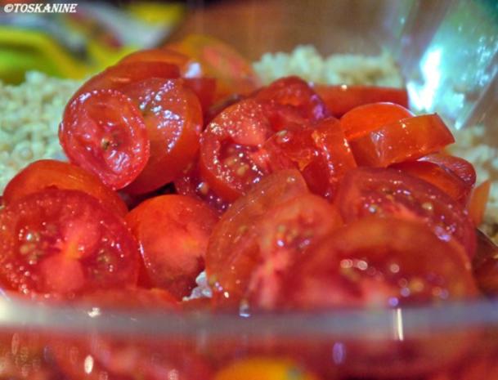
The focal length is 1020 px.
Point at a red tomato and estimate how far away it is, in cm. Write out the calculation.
Location: (378, 268)
Edges: (283, 278), (468, 260)
Span in pixels = sqrt((468 - 283)^2 + (278 - 260)^2) = 186 px
Real span ≈ 3.2 cm
Depth = focal length * real span / span in pixels = 1020 * 3.2 / 186 = 17.5 cm
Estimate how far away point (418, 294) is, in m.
0.173
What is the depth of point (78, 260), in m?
0.213
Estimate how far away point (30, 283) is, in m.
0.209
